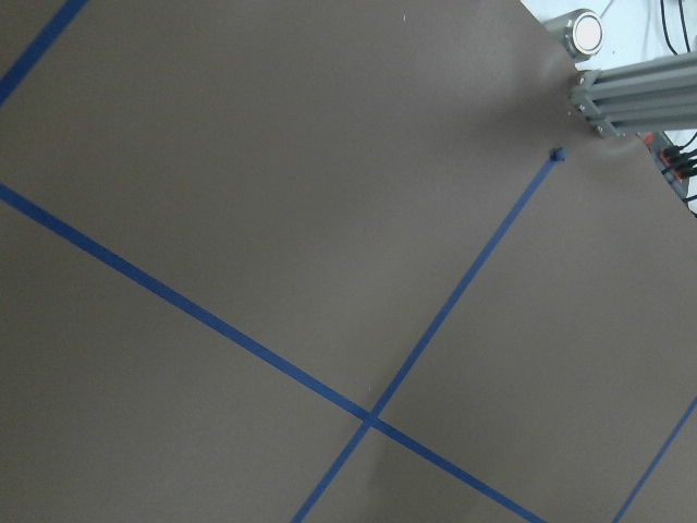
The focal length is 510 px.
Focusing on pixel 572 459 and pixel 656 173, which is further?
pixel 572 459

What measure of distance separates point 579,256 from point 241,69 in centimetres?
38.3

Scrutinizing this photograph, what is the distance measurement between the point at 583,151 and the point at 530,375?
23.8 centimetres

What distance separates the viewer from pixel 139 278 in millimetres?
377

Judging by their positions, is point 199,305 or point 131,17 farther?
point 199,305

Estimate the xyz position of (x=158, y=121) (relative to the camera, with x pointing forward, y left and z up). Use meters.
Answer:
(0.355, 0.134, 0.100)

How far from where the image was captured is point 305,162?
40.1 centimetres

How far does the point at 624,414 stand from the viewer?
0.626m

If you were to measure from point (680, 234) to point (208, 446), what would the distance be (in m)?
0.553

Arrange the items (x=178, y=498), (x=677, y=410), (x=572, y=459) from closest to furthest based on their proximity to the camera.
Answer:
(x=178, y=498), (x=572, y=459), (x=677, y=410)

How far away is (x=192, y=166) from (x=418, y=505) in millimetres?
412

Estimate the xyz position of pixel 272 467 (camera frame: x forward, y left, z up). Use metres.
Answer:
(0.461, 0.069, -0.185)

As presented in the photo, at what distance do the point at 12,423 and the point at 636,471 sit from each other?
0.712 m

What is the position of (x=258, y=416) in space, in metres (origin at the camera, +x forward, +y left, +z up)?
(0.442, 0.079, -0.133)

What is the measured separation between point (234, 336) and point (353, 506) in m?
0.226

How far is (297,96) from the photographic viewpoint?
38.6 centimetres

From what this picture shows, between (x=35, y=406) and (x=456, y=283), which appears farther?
(x=456, y=283)

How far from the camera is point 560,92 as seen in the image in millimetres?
469

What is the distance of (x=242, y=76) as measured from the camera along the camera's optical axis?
0.368 meters

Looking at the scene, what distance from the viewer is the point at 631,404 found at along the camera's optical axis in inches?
24.64

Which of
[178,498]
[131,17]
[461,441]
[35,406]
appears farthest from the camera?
[461,441]

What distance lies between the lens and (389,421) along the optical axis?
495 millimetres

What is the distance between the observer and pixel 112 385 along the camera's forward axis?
0.390 meters
